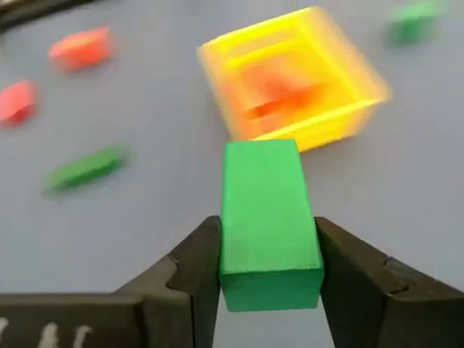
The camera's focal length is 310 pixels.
If a laser dot intended for the red block at (14, 101) fell on the green block at (270, 252), would the dot be off to the right or left of where it should be? Answer: right
From the camera's view, which side of the green block at (270, 252) should I push, left or right, to slide it toward the orange-red block at (81, 51)? Answer: right
Viewing this photo on a small screen that starts at the top and scrolls down, which of the red block at (14, 101) or the green block at (270, 252) comes into view last? Answer: the green block
